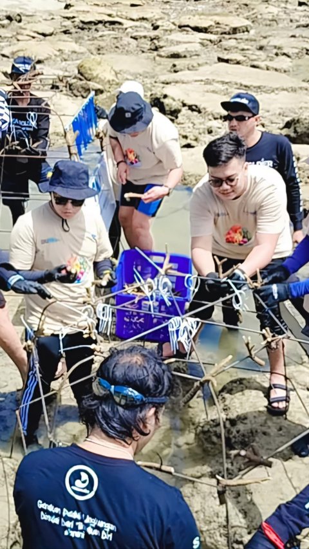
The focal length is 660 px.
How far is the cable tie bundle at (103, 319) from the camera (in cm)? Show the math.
Opposite edges: (104, 303), (103, 334)
True size ≈ 18.6 cm
Size in pixels = √((104 - 103)² + (334 - 303)²) = 31 px
Distance from the camera = focal length × true size / size in pixels = 660 × 18.6 / 31 = 396.0 cm
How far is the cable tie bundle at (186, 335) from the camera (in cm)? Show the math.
Opposite edges: (187, 317), (187, 353)
True size ≈ 21.3 cm
Size in pixels = 353 - 317 = 36 px
Distance from the camera = focal length × true size / size in pixels = 660 × 21.3 / 36 = 390.5 cm
